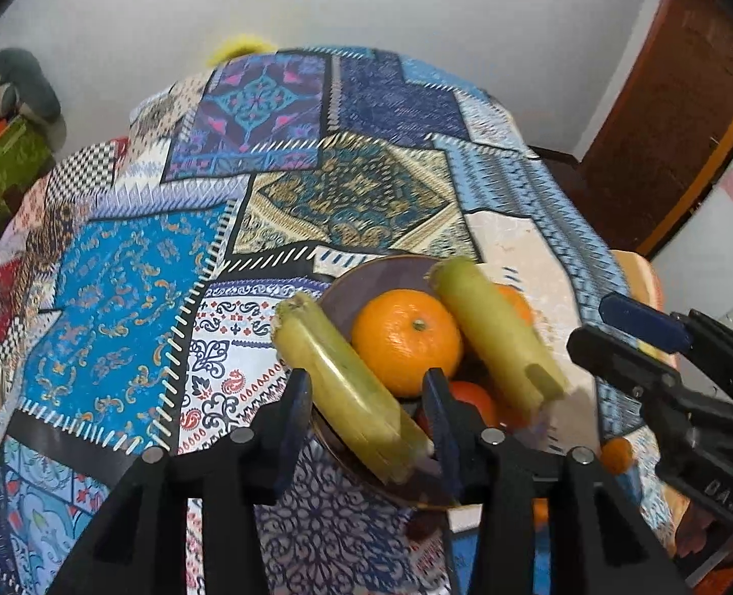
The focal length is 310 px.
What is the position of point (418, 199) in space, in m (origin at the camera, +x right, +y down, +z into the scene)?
(0.054, -0.104, 0.315)

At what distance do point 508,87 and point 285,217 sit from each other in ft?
5.356

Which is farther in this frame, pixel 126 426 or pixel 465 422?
pixel 126 426

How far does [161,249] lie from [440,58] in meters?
1.410

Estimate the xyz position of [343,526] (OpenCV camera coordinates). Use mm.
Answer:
(-14, 133, 146)

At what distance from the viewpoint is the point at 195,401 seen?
0.174m

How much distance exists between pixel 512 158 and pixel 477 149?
58 mm

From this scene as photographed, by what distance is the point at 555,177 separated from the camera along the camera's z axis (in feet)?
5.329

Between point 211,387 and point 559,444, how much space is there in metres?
0.263

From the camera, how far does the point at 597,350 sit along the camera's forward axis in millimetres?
100

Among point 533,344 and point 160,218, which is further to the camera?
point 160,218

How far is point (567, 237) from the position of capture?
0.305m

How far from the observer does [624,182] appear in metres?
1.377

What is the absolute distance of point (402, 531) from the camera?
148 mm

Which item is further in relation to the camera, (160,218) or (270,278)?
(160,218)

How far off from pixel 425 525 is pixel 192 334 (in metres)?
0.201

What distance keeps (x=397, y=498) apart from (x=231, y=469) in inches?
4.87

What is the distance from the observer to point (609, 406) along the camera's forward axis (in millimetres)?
213

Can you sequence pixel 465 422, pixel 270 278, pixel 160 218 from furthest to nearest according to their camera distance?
pixel 160 218 > pixel 270 278 > pixel 465 422

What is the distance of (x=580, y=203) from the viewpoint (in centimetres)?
157.6

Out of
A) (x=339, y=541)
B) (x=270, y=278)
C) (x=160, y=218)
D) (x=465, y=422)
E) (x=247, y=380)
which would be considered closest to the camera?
(x=465, y=422)

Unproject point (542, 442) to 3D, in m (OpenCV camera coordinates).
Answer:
(0.129, 0.106, 0.184)

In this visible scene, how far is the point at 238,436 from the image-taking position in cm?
7.4
